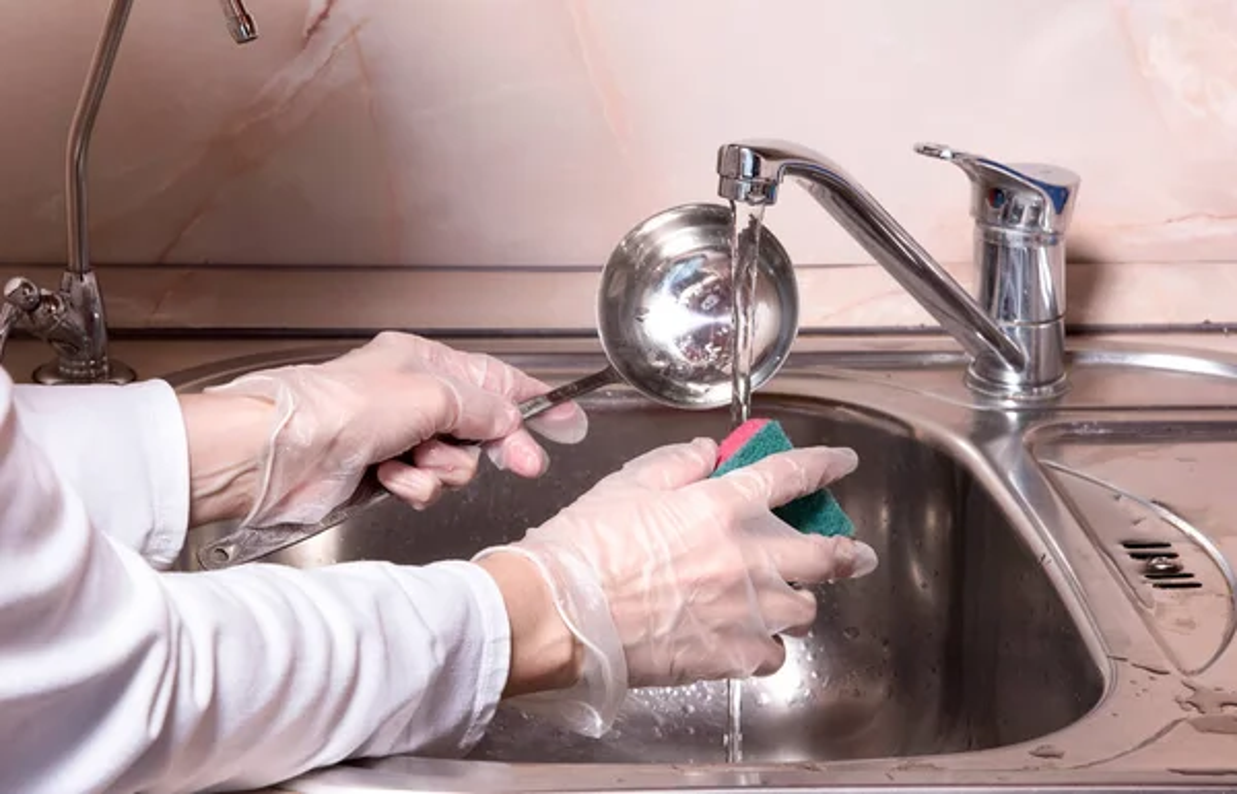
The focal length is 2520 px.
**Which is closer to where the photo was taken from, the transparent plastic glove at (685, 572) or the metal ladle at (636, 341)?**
The transparent plastic glove is closer.

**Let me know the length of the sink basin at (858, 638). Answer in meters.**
Somewhere around 0.475 meters.

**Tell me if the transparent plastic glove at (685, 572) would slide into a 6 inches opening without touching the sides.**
yep

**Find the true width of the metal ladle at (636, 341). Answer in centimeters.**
Approximately 7.8 centimeters.

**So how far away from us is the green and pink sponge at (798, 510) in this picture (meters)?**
1.141 meters.

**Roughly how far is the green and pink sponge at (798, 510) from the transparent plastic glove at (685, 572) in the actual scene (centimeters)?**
9.0 centimeters or so.

